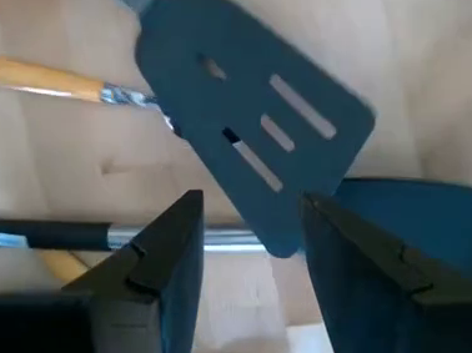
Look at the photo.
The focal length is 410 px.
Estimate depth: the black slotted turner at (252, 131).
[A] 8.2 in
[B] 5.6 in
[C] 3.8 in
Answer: A
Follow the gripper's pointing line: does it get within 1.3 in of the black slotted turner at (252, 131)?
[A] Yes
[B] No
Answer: A
